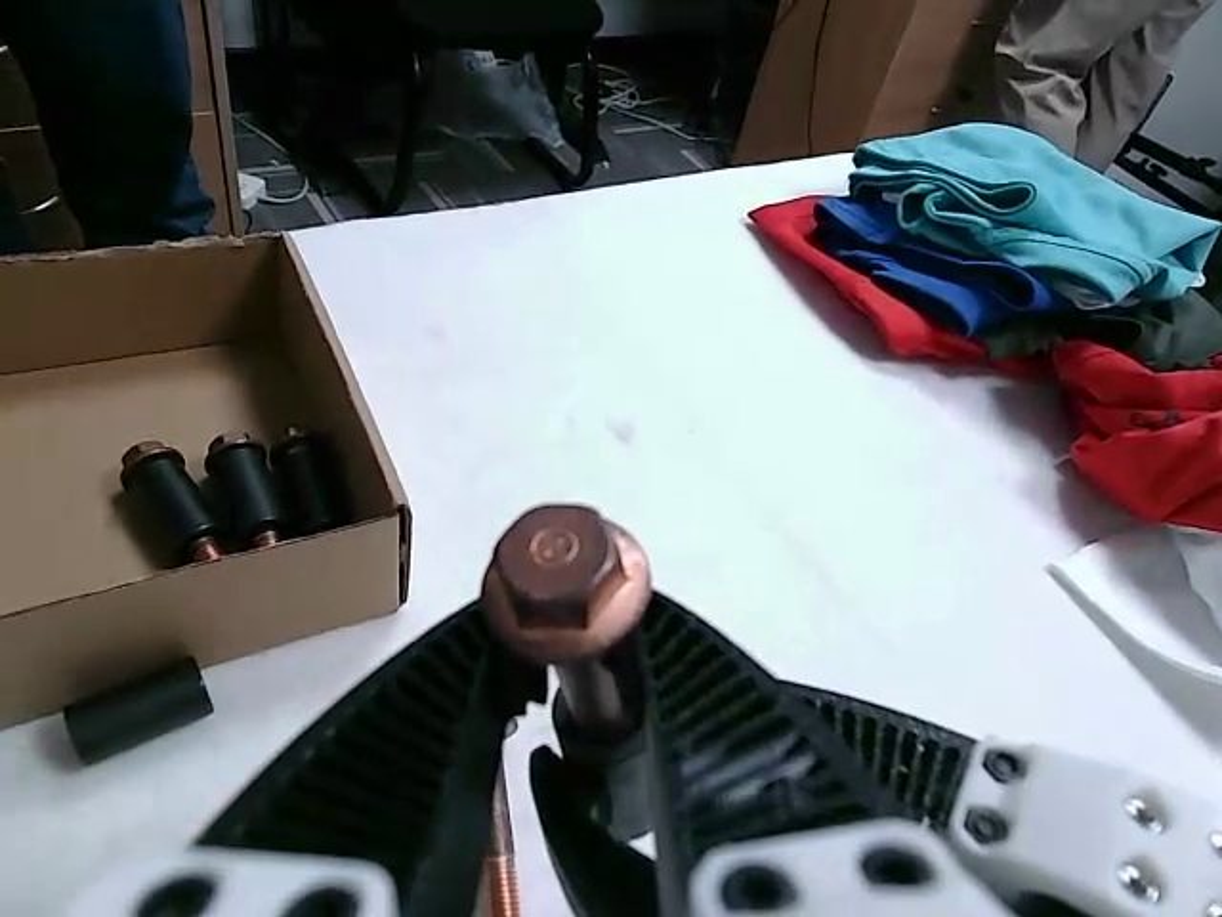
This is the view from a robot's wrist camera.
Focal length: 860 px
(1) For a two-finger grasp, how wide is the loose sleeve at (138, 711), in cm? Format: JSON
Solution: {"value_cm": 1.8}
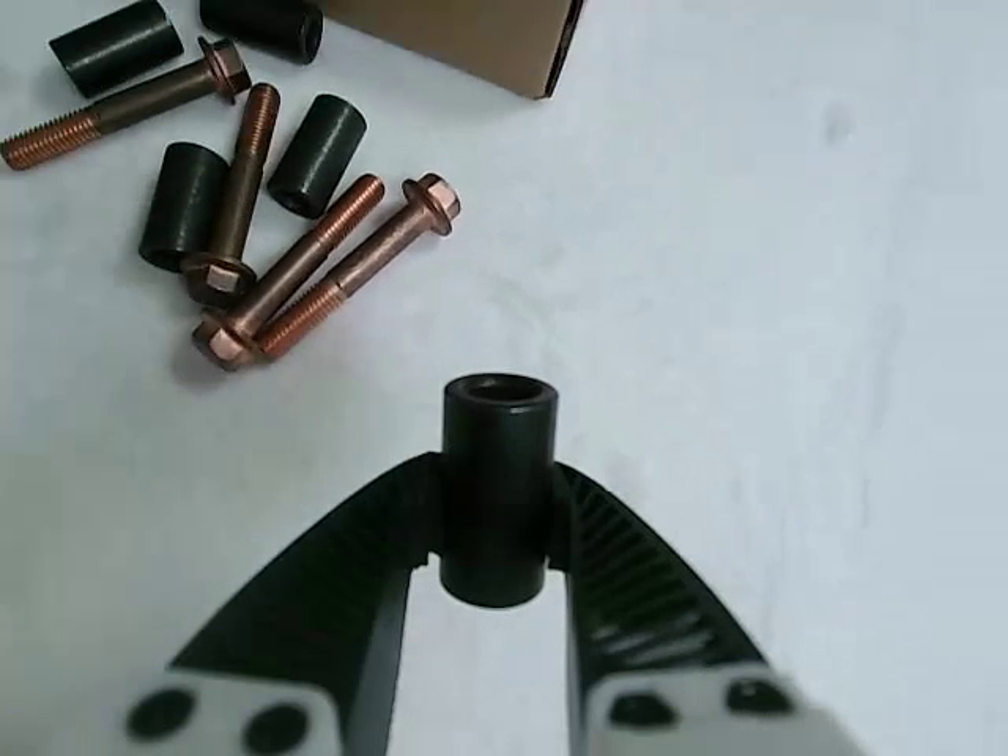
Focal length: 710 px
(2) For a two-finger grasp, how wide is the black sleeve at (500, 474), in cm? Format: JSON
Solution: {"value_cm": 2.0}
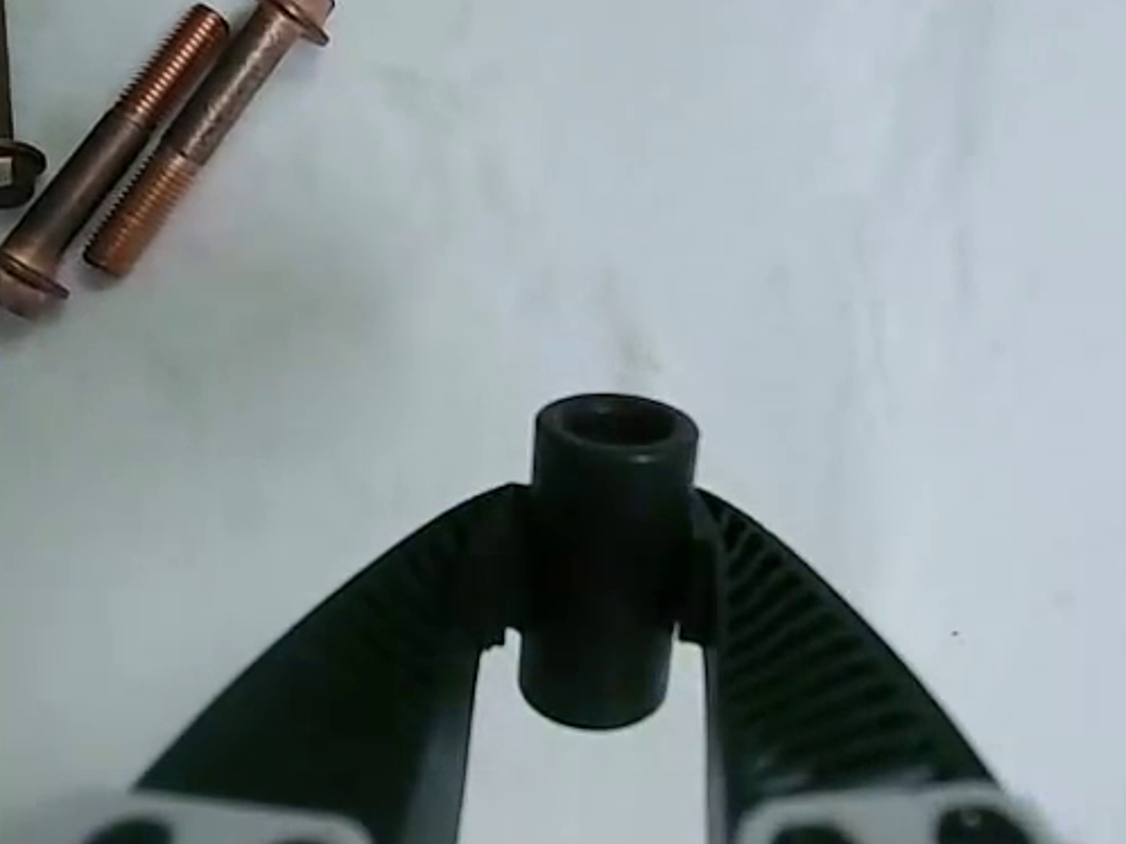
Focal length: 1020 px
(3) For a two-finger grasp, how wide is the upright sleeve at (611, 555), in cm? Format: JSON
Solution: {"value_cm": 2.0}
